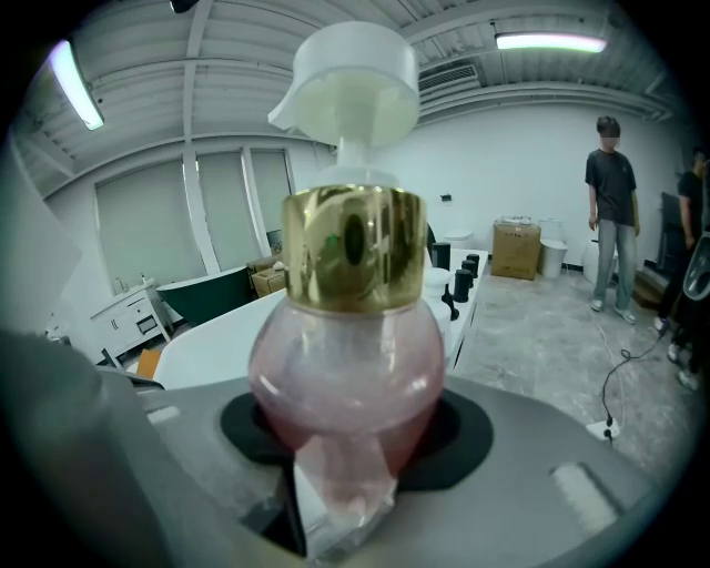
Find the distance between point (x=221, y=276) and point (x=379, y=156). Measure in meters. 3.691 m
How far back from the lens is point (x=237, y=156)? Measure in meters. 2.193 m
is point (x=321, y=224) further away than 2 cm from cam Yes
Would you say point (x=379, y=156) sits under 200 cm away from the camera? No
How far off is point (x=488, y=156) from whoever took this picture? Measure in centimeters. 183.1 cm
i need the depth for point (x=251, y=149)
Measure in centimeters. 225.8 cm
